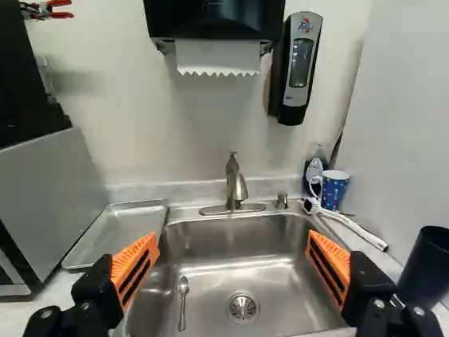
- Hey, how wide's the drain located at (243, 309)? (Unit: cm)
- About 10.2 centimeters.
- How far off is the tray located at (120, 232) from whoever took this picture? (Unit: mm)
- About 651 millimeters.
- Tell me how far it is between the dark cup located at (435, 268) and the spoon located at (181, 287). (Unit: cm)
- About 66.0 centimeters.
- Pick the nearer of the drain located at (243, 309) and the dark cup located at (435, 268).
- The dark cup.
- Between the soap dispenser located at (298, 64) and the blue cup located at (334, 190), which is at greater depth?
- The blue cup.
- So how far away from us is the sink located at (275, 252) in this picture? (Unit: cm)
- About 77.0 centimeters.
